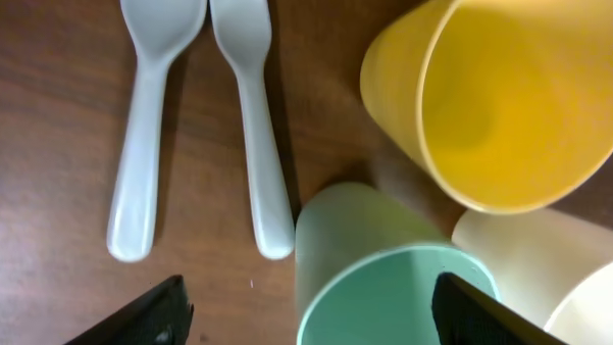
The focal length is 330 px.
Which is farther from the spot the photo was taken from, the cream cup at 559,286 or the point at 260,245? Reply in plain English.
Answer: For the cream cup at 559,286 versus the point at 260,245, the deeper object is the point at 260,245.
Which is closer to where the photo was taken from, the yellow cup at 498,92 or the green cup at 386,296? Reply in plain English.
Answer: Of the yellow cup at 498,92 and the green cup at 386,296, nearest the camera position is the yellow cup.
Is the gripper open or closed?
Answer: The gripper is open, with its two dark fingers apart.
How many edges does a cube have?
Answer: twelve edges
Along the viewing direction, how far away is the white spoon at 151,112? Reply in plain English.
Answer: The scene depth at the white spoon at 151,112 is 153 mm.
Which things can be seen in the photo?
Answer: cups, white utensils, a brown surface, gripper fingers
Give me the range from the camera to the spot at 248,122. Reply in plain English.
Answer: The spot at 248,122 appears at a camera distance of 162 mm.
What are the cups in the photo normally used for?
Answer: holding drinks
